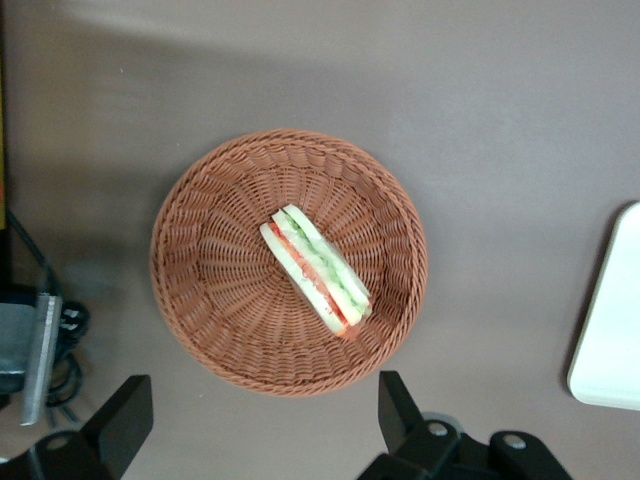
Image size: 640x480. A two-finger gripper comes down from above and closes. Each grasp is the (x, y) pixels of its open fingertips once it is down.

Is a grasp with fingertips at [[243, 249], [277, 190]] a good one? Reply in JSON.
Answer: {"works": false, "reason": "slips"}

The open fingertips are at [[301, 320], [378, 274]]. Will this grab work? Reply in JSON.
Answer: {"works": true}

